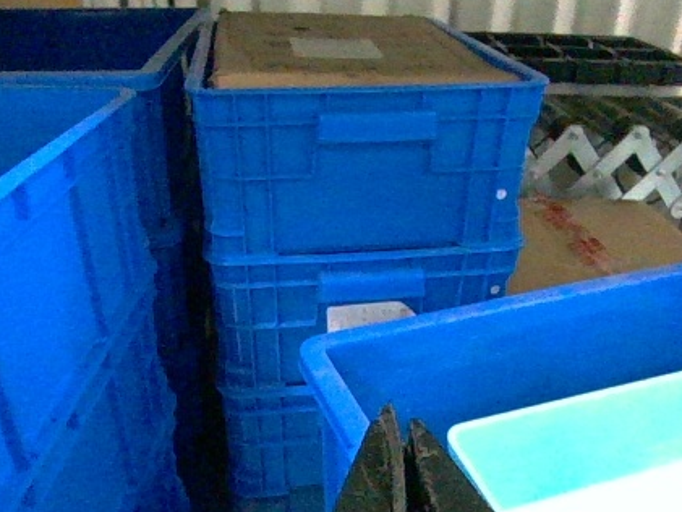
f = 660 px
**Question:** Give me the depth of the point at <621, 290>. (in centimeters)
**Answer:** 53.7 cm.

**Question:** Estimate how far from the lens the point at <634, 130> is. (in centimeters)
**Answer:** 111.3 cm.

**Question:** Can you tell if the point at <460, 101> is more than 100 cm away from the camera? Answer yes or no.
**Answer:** No.

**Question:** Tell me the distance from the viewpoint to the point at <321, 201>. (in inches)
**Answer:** 23.9 in.

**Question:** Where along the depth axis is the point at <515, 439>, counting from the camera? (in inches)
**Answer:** 19.0 in.

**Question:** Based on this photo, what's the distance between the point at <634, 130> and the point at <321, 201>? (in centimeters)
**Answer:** 73.4 cm.

